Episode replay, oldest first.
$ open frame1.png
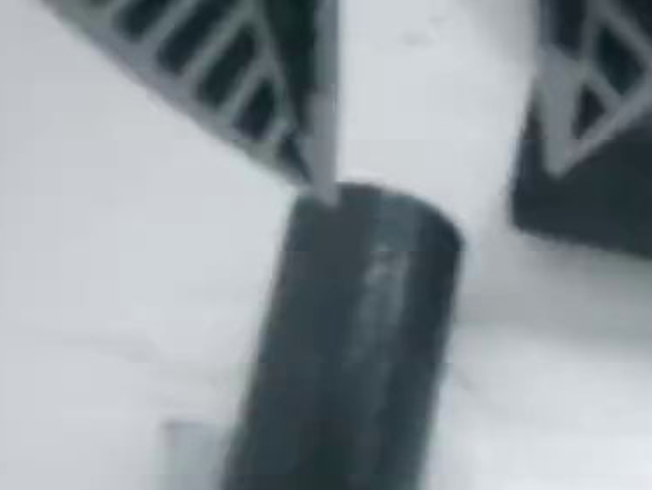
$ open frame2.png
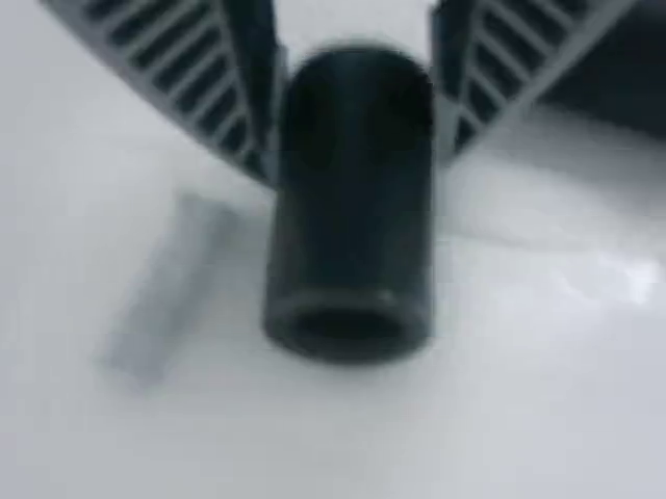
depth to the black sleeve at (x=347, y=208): 92 mm.
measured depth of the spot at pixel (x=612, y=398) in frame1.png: 188 mm.
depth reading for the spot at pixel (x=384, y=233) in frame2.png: 92 mm.
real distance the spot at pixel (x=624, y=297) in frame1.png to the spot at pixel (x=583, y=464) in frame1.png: 43 mm.
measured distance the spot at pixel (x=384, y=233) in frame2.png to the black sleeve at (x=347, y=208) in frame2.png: 9 mm.
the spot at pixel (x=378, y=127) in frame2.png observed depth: 95 mm.
